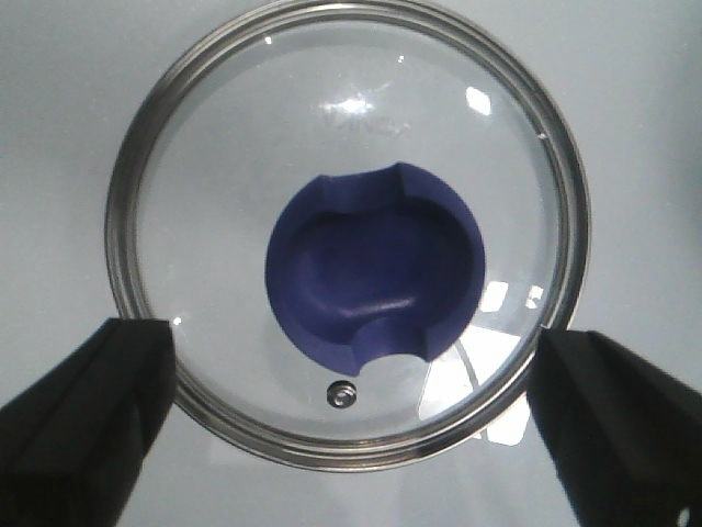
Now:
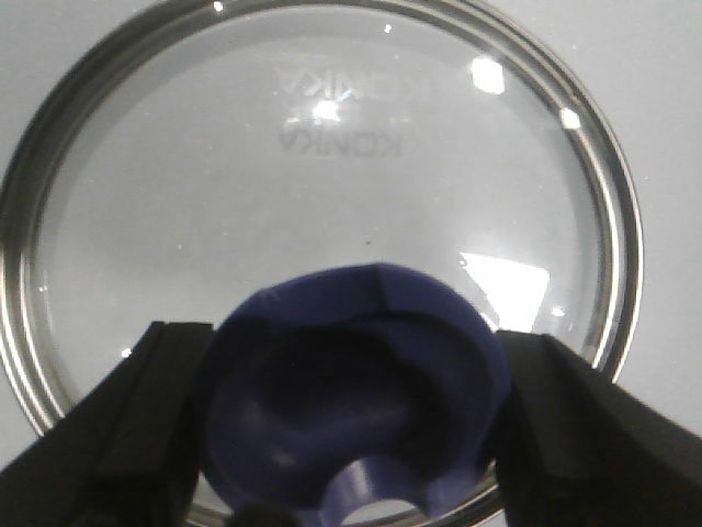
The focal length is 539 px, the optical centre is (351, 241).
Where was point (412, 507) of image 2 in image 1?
[410, 397]
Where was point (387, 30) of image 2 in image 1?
[397, 40]
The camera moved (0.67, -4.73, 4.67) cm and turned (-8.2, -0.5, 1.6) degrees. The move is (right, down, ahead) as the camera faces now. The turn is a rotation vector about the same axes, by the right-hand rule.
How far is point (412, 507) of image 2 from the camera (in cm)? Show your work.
Match in image 1: (410, 397)
Lens distortion: small
With the camera's turn undone = (410, 397) rotated by (8.2, 0.5, -1.6) degrees = (416, 315)
Parallax in y = 315 - 507 = -192 px
Pixels from centre = 315 - 241 = 74 px
Depth = (focal length × move down - pixels from centre × move ahead) / parallax = (539 × (-4.73) - 74 × 4.67) / (-192) = (-2549.47 - 345.58) / (-192) = -2895.05 / (-192) = 15.1 cm
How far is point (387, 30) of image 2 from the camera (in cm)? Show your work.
Match in image 1: (397, 40)
Lens distortion: small
With the camera's turn undone = (397, 40) rotated by (8.2, 0.5, -1.6) degrees = (398, -55)
Parallax in y = -55 - 30 = -85 px
Pixels from centre = -55 - 241 = -296 px
Depth = (focal length × move down - pixels from centre × move ahead) / parallax = (539 × (-4.73) - (-296) × 4.67) / (-85) = (-2549.47 - (-1382.32)) / (-85) = -1167.15 / (-85) = 13.7 cm
